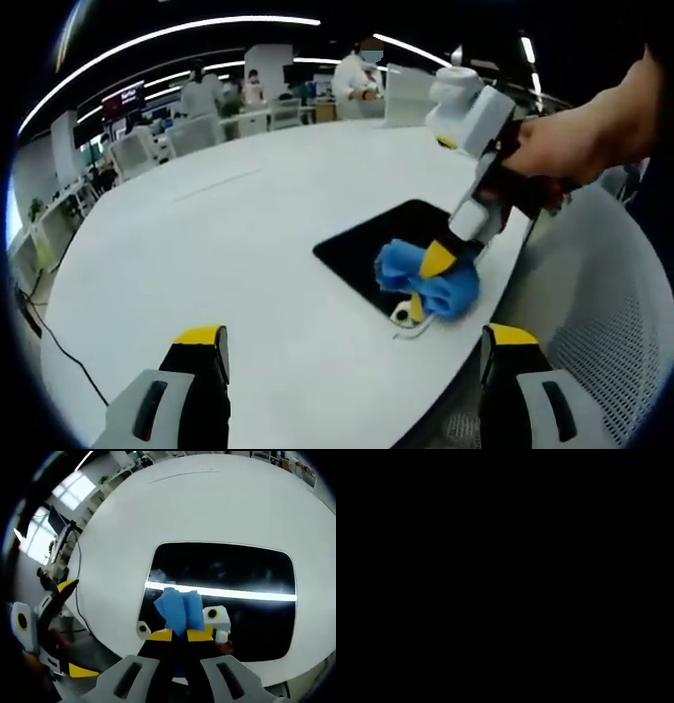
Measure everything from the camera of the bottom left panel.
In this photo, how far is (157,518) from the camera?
0.22 metres

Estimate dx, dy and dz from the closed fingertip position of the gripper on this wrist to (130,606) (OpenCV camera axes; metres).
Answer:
(-0.084, -0.010, 0.043)

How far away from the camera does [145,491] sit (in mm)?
305

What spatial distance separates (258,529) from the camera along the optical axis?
0.14 metres

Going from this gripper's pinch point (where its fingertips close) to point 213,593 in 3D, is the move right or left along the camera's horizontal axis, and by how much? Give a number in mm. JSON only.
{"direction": "right", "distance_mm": 38}

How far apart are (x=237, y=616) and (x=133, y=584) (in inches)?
6.57

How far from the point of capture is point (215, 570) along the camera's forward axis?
13.8 cm

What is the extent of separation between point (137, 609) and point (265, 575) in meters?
0.20

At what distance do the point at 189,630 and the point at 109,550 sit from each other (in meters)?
0.27

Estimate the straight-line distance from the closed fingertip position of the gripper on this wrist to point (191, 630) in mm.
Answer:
30

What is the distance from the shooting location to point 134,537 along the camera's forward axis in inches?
8.72

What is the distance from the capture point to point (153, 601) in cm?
15.5

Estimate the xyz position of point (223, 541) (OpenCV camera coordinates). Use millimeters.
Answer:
(76, -59, 150)

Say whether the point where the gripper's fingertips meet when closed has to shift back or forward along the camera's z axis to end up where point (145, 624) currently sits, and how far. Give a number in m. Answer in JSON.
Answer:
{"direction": "forward", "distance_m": 0.021}

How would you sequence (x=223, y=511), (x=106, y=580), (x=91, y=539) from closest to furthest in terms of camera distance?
(x=223, y=511), (x=106, y=580), (x=91, y=539)

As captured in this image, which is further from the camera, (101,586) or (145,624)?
(101,586)

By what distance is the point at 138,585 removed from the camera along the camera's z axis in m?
0.18

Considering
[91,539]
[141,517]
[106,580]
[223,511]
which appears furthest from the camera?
[91,539]

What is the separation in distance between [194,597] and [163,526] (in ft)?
0.51

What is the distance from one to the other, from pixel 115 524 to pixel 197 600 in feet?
1.11

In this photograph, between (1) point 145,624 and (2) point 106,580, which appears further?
(2) point 106,580

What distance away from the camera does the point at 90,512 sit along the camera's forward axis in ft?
8.98

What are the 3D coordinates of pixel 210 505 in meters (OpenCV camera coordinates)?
(0.075, -0.153, 0.182)

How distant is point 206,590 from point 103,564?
246 millimetres

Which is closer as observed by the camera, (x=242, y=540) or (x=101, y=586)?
(x=242, y=540)

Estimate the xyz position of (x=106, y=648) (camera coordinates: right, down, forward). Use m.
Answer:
(-0.138, 0.140, 0.162)

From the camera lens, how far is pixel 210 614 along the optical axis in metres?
0.12
